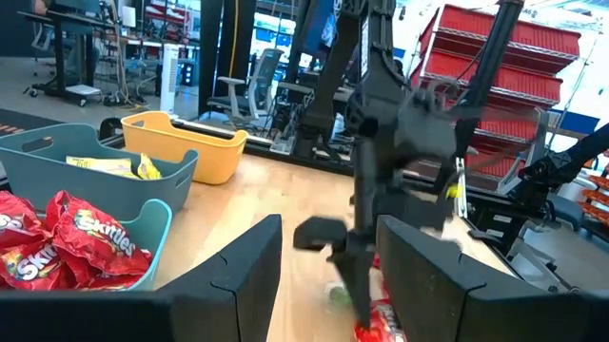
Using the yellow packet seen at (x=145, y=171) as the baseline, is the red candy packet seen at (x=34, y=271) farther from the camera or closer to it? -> closer
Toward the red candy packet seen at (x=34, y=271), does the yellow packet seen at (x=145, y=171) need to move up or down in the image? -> down
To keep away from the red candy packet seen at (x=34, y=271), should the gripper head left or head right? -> right
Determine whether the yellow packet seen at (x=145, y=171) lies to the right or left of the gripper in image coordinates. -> left
